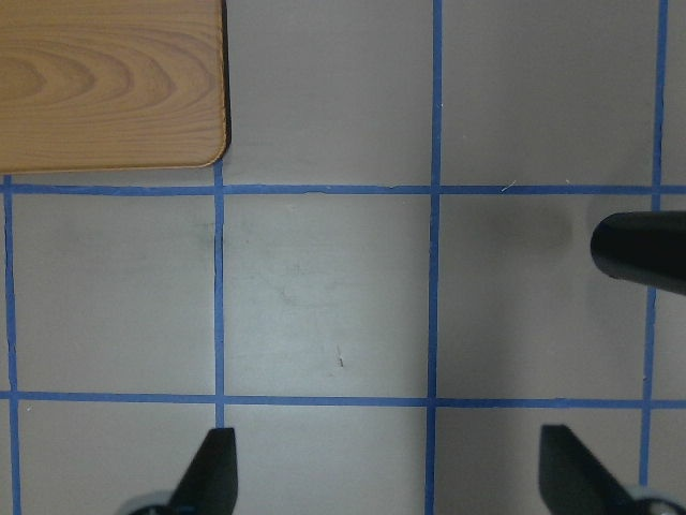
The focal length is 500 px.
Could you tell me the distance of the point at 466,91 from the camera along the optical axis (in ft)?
1.774

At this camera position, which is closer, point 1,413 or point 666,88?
point 666,88

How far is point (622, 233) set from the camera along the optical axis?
1.427 feet

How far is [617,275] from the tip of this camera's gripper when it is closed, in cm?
37.4

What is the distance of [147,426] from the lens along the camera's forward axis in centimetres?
57.0

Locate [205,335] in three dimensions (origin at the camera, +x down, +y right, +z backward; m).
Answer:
(0.089, -0.162, -0.563)

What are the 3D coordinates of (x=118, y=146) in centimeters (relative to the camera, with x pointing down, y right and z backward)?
(-12.2, -25.5, -55.1)

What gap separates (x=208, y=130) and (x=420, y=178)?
24.0 centimetres

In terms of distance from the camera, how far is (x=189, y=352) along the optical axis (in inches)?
22.22

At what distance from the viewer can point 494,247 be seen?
0.549 meters

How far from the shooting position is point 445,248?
550 mm

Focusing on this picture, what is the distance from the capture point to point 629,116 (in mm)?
537

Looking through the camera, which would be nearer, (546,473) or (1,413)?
(546,473)

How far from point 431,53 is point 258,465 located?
501mm

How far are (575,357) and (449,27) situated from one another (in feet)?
1.277

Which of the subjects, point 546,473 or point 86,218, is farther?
point 86,218

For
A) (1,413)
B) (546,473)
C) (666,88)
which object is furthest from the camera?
(1,413)

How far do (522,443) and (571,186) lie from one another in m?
0.293

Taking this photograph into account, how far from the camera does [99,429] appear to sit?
572 millimetres

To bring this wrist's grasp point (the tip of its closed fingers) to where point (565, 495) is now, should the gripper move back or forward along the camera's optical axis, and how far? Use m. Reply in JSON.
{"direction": "back", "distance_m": 0.032}

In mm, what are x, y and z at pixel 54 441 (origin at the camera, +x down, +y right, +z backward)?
(215, -341, -574)

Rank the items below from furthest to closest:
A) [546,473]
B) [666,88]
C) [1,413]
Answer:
1. [1,413]
2. [666,88]
3. [546,473]

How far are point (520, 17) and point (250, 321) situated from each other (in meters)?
0.446

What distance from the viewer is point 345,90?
21.42 inches

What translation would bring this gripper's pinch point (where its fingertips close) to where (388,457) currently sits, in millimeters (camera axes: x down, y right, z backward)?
(171, 35, -404)

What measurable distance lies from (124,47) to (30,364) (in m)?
0.375

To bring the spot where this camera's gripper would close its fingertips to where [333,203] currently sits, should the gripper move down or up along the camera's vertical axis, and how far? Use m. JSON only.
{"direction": "up", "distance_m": 0.118}
